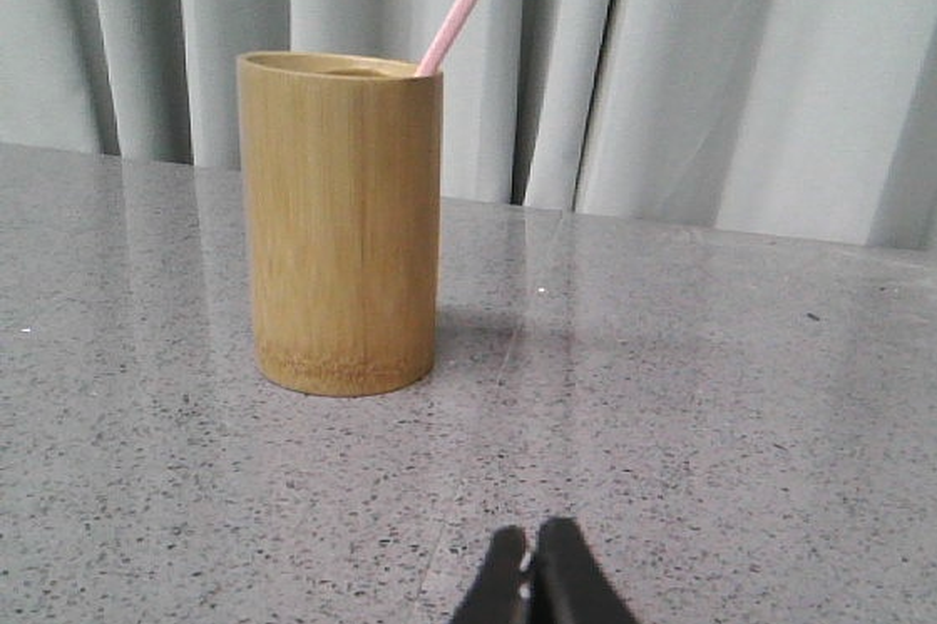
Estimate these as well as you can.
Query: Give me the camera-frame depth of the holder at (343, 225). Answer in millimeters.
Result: The camera is 308 mm from the holder at (343, 225).
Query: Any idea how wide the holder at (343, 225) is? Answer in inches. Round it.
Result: About 3 in, judging by the image.
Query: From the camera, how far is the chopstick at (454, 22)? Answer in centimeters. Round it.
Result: Estimated at 31 cm.
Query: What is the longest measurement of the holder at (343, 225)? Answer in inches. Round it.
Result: It measures roughly 6 in.
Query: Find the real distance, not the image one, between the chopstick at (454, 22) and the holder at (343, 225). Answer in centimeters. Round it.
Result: Straight line: 9 cm.
